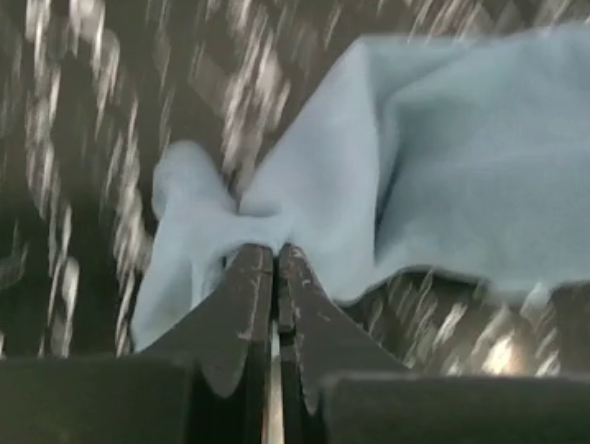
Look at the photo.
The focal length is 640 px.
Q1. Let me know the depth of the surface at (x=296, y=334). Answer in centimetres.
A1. about 9.1 centimetres

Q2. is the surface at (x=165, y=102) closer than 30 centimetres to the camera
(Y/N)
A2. N

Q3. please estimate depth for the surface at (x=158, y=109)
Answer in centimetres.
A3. about 53.2 centimetres

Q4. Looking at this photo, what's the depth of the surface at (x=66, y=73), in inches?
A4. about 20.7 inches

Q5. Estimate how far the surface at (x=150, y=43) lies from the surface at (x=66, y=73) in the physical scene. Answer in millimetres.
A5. about 75 millimetres

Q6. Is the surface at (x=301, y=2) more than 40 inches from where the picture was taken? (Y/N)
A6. N

